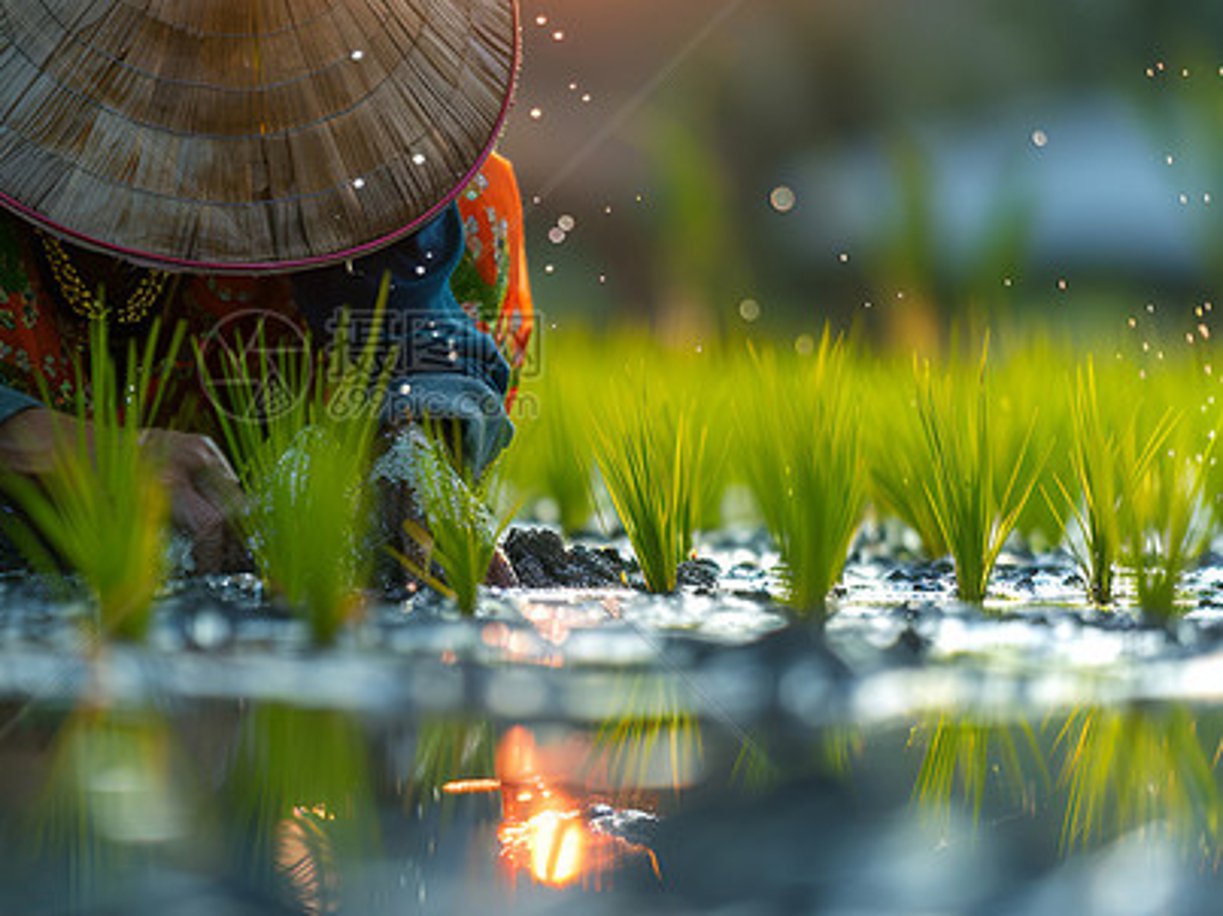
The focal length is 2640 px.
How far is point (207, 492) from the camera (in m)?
1.59
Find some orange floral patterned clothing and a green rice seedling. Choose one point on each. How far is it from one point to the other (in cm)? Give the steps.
Orange floral patterned clothing: pixel (201, 301), depth ≈ 179.6 cm
Green rice seedling: pixel (308, 474), depth ≈ 152.9 cm
Difference across the image ≈ 13.2 cm
Depth difference = 179.6 − 152.9 = 26.7 cm
Distance = √(difference across the image² + depth difference²) = √(13.2² + 26.7²) = 29.8 cm
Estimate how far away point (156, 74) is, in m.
1.57
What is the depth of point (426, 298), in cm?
177.0
